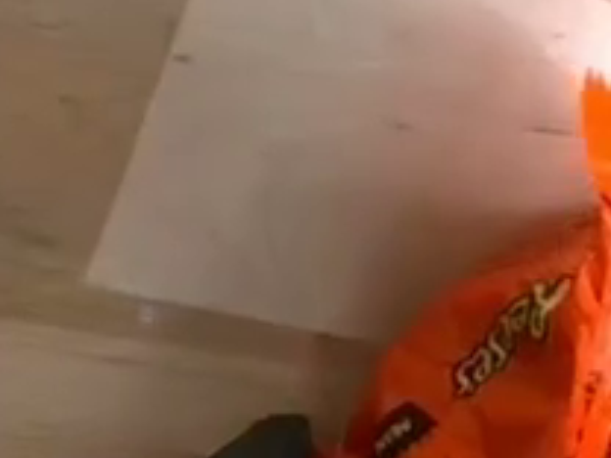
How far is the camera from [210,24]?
8.6 cm

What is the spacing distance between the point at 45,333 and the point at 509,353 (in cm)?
4.4

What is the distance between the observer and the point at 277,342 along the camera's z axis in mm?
102

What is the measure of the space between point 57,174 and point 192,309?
0.064 feet

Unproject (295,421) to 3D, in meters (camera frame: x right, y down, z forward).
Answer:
(-0.001, 0.021, 0.104)

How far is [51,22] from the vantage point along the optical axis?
82 millimetres

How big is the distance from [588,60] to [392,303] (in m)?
0.034

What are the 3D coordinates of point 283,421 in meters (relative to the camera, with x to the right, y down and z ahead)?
(-0.002, 0.021, 0.103)

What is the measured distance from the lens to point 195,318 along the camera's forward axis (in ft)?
0.319

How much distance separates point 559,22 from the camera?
98 mm

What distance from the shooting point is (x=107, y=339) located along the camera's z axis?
95mm

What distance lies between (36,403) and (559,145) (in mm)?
61

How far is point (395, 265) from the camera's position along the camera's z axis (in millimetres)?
103

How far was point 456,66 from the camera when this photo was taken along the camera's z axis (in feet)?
0.315

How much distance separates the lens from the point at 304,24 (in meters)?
0.089

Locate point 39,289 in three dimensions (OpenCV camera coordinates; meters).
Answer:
(-0.024, 0.006, 0.090)
